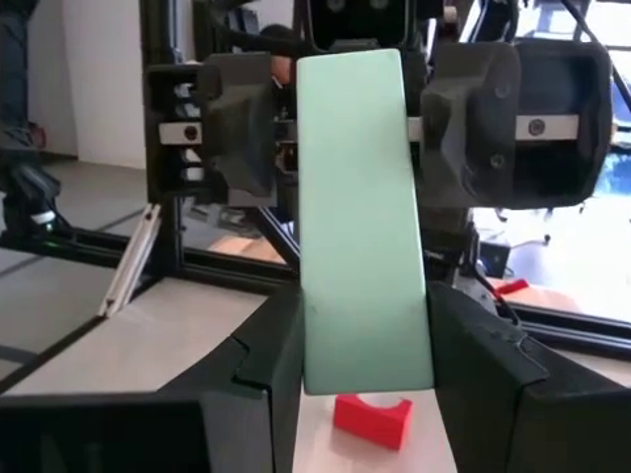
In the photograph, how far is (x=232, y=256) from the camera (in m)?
0.643

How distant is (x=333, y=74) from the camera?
11.6cm

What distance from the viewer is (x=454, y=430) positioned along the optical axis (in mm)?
85

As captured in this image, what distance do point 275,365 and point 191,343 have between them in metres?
0.432

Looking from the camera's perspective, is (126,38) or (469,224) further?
(126,38)

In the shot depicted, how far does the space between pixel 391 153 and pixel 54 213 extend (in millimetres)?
703

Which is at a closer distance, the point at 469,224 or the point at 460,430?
the point at 460,430

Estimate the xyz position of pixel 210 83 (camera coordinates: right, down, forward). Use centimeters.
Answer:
(-3.7, -5.5, 15.3)

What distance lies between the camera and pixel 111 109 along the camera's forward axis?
421.5cm

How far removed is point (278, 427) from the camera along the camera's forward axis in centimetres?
6.9

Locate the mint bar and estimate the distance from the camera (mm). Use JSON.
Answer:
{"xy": [359, 216], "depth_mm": 107}

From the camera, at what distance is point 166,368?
1.392 feet

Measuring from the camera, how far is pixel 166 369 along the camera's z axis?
422 millimetres

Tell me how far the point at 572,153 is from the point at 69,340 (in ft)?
1.602

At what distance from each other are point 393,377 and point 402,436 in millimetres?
281

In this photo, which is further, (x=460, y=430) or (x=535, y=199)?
(x=535, y=199)

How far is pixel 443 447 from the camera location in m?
0.348

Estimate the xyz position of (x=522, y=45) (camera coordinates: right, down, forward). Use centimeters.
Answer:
(7.3, -6.7, 14.6)
